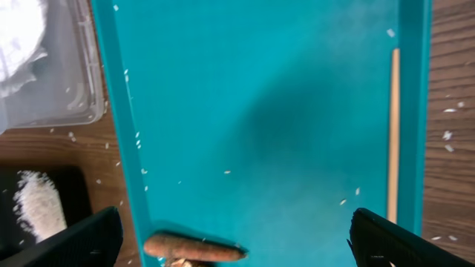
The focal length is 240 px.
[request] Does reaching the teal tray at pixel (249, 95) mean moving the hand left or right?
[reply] right
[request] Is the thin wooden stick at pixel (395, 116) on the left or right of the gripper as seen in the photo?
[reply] right
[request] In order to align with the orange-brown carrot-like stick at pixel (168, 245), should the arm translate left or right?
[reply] left
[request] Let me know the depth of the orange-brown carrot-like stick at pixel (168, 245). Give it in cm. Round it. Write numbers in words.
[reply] twenty-eight centimetres
